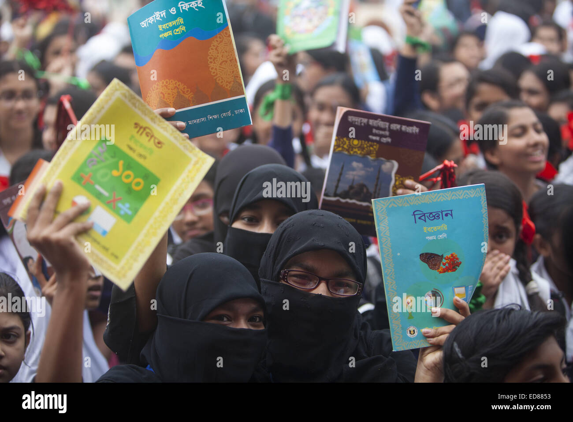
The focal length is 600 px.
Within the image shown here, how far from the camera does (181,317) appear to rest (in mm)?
2035

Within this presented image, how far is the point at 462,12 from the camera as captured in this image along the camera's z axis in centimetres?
1052

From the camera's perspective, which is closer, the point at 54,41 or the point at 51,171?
the point at 51,171

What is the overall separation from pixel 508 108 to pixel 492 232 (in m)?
1.25

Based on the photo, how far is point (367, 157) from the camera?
2.76 metres

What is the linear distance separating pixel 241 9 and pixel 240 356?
344 inches

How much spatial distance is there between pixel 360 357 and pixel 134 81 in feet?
16.5

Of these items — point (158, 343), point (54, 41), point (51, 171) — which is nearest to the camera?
point (51, 171)

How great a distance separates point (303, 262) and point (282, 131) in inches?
70.7

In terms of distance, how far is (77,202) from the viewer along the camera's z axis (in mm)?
1645

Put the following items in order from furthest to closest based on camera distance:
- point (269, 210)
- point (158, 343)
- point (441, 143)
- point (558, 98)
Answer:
1. point (558, 98)
2. point (441, 143)
3. point (269, 210)
4. point (158, 343)

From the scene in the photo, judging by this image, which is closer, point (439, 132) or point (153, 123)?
point (153, 123)

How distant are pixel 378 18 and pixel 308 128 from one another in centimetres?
317

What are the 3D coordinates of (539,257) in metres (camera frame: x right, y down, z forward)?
(1.45, 0.27, 3.45)

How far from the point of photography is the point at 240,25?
9562 millimetres

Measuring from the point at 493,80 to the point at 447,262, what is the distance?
3.19 m

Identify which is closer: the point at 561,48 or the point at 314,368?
the point at 314,368

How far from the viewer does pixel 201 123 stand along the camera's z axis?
2275 millimetres

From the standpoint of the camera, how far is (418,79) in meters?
5.56

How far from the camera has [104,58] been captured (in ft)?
23.3

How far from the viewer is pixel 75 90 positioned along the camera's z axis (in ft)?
13.9

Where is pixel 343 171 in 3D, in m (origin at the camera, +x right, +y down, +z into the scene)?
(0.26, -0.18, 2.77)

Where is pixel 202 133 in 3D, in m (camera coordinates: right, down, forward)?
(-0.32, -0.29, 2.28)
